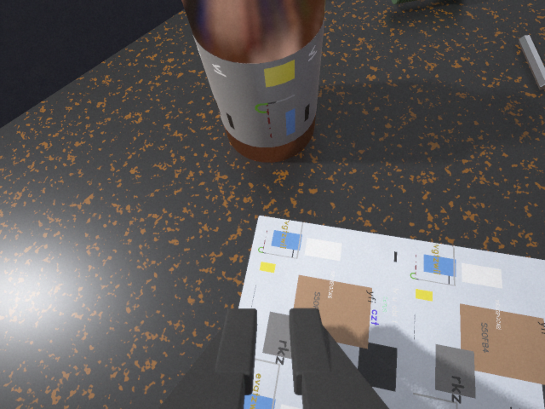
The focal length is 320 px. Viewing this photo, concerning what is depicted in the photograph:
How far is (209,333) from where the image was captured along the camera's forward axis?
143 millimetres

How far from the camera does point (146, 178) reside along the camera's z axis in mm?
176

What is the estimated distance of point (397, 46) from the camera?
200 mm

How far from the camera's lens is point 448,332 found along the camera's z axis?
0.124 metres

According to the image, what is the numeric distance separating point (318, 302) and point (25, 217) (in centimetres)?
15.9

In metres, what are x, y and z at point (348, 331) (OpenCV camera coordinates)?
(0.030, 0.050, 0.126)

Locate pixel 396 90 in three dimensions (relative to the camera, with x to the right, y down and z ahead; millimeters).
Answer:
(72, -66, 187)

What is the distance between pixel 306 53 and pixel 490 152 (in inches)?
4.60

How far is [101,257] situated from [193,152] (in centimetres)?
7.2

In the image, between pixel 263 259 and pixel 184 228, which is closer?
pixel 263 259

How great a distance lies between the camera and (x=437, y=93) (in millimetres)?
185

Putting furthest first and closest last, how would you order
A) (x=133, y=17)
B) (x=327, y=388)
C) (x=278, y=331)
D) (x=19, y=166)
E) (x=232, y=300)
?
(x=133, y=17), (x=19, y=166), (x=232, y=300), (x=278, y=331), (x=327, y=388)

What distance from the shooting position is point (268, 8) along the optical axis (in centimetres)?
9.7

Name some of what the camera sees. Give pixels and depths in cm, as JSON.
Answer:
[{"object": "bottle", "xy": [261, 70], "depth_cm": 11.5}]

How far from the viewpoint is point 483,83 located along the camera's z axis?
185 mm

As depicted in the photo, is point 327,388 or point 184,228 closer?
point 327,388

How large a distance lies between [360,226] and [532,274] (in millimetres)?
70

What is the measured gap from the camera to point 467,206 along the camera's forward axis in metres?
0.158
